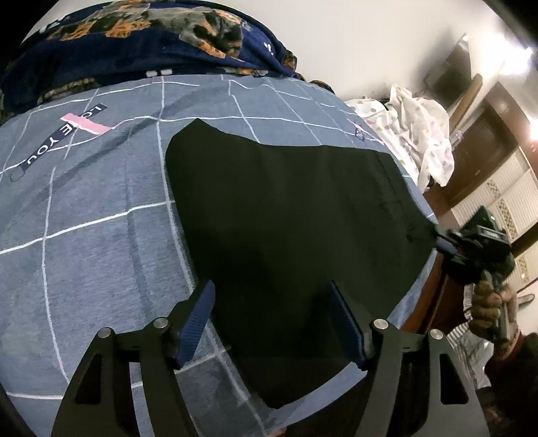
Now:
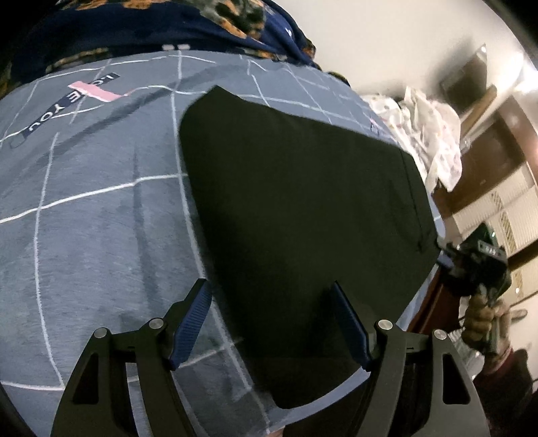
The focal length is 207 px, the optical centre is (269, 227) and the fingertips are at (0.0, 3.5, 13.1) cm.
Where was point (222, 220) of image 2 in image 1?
[206, 242]
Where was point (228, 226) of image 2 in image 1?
[211, 248]
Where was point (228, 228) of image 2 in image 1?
[211, 249]
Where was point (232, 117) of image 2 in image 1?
[210, 144]
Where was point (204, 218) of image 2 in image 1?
[191, 241]
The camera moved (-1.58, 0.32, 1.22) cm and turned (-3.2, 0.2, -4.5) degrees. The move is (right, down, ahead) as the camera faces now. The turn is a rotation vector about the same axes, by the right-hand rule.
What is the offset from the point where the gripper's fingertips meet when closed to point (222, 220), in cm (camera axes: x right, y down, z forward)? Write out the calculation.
In image 1: (206, 242)
Lens distortion: too large to triangulate
Estimated depth ≈ 12.6 cm
Right of the camera = (x - centre x) × depth / focal length = (222 - 269) × 12.6 / 207 = -2.9 cm
Down from the camera = (y - centre y) × depth / focal length = (220 - 227) × 12.6 / 207 = -0.4 cm
From the fingertips = (right, down, depth) - fingertips = (-2.9, -0.4, 12.6) - (0.0, 3.5, 13.1) = (-2.9, -3.9, -0.5) cm
Is that point where the fingertips would close? no
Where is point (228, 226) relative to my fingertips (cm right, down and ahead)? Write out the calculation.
In image 1: (211, 248)
Lens distortion: small
Corrected for the turn = (211, 248) rotated by (3.2, -0.2, 4.5) degrees = (209, 232)
Parallax in x = 209 - 228 = -19 px
Pixels from centre = 209 - 269 = -60 px
Depth = (focal length × move right - pixels from centre × move ahead) / parallax = (207 × (-1.58) - (-60) × 1.22) / (-19) = (-327.06 - (-73.2)) / (-19) = -253.86 / (-19) = 13.4 cm
Right of the camera = (x - centre x) × depth / focal length = (228 - 269) × 13.4 / 207 = -2.7 cm
Down from the camera = (y - centre y) × depth / focal length = (226 - 227) × 13.4 / 207 = -0.1 cm
From the fingertips = (right, down, depth) - fingertips = (-2.7, -0.1, 13.4) - (0.0, 3.5, 13.1) = (-2.7, -3.6, 0.3) cm
Is that point where the fingertips would close? no
